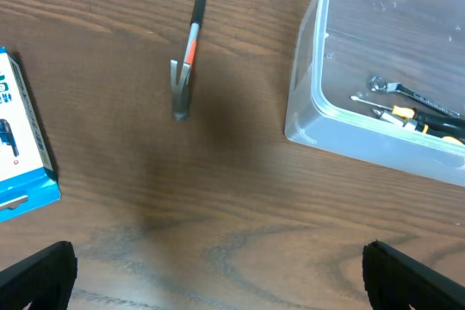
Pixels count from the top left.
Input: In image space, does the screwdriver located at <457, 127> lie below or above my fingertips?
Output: Above
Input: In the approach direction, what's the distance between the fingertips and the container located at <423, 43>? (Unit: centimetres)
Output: 32.5 cm
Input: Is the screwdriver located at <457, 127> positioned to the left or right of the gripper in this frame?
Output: Right
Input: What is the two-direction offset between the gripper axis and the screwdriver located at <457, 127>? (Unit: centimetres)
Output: Right 26.2 cm, down 3.9 cm
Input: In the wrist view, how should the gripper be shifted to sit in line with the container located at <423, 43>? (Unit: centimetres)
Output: Right 25.7 cm, up 4.4 cm
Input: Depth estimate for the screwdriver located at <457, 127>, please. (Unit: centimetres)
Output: 31.6 cm
